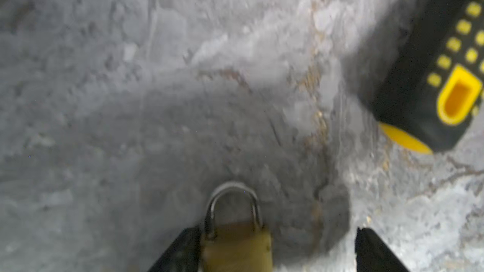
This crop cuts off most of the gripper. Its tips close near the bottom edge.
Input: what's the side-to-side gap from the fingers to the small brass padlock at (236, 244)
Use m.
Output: 0.014 m left.
